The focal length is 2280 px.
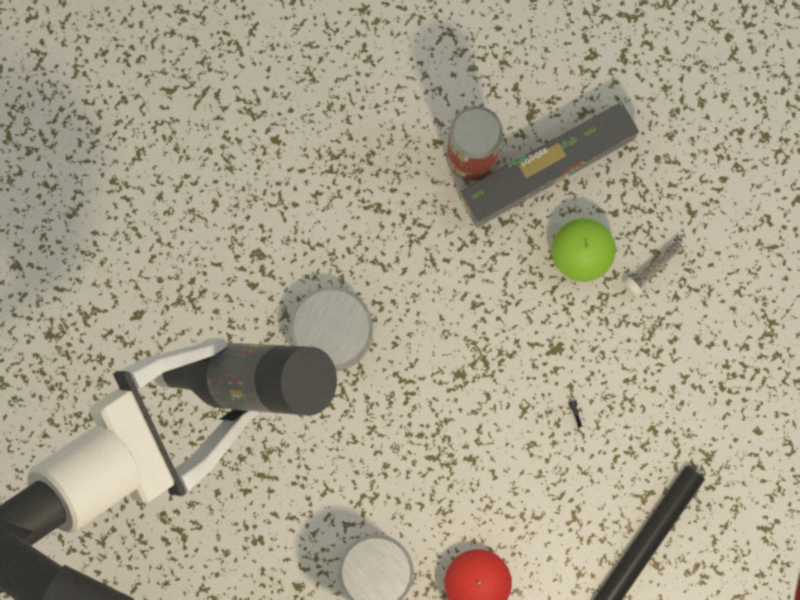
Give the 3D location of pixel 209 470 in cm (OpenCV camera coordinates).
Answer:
(-16.9, 15.2, 202.9)

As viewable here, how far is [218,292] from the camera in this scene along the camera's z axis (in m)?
2.369

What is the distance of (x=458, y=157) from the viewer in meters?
2.283

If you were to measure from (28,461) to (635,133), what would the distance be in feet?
2.329

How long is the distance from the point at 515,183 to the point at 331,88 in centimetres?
22.3

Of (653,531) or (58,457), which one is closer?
(58,457)

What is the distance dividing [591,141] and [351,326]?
1.023ft

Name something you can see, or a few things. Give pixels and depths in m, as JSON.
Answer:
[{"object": "can", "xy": [376, 569], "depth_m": 2.225}, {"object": "bottle", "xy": [260, 379], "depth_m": 1.975}]

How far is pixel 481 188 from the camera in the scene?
7.675ft

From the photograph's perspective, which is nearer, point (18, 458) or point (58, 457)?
point (58, 457)

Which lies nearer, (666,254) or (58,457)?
(58,457)

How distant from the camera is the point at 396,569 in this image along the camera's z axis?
222.5 centimetres

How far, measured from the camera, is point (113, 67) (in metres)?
2.397

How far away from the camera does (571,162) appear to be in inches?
92.24

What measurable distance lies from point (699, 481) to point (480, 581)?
9.85 inches

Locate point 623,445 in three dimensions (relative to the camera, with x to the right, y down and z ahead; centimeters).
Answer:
(23.0, 15.0, 235.1)

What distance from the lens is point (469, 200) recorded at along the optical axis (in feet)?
7.669

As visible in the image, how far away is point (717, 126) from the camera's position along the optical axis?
2393mm
